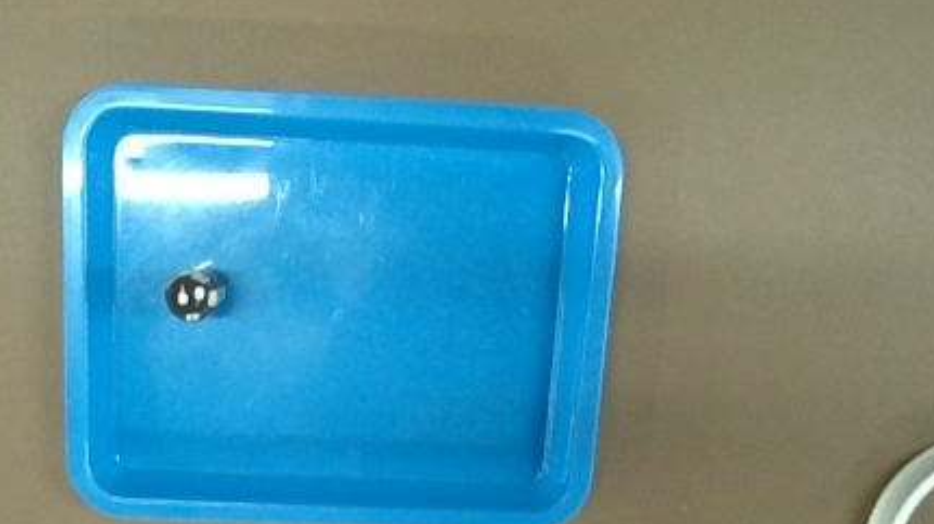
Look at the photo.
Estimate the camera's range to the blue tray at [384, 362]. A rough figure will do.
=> Somewhere near 55 cm.
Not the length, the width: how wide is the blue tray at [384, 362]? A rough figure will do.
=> I'd estimate 33 cm.
